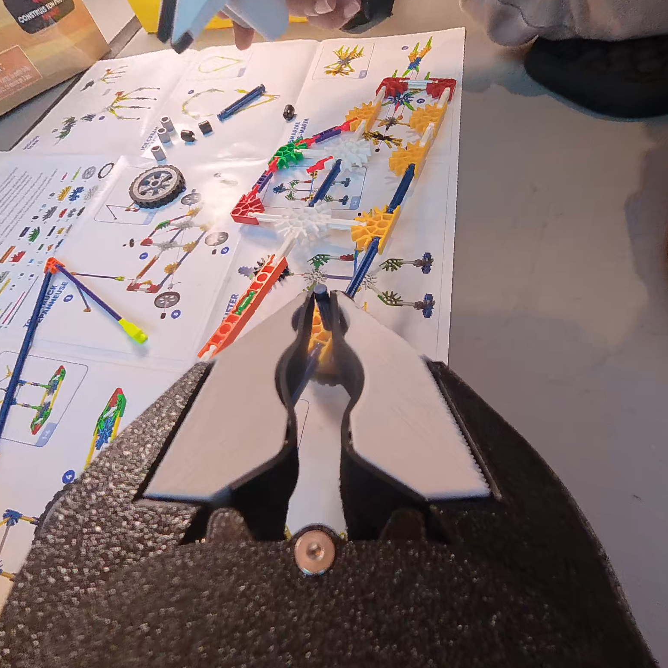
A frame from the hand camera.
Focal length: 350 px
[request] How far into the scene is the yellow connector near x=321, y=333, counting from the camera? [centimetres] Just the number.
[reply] 16.6
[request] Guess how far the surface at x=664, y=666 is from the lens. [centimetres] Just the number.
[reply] 12.4
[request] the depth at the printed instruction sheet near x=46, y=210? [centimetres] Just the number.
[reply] 29.3
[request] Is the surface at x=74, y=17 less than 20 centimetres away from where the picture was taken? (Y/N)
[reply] N
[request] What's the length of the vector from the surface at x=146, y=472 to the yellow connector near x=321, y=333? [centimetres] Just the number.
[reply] 10.7
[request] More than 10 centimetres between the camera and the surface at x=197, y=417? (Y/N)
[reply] N
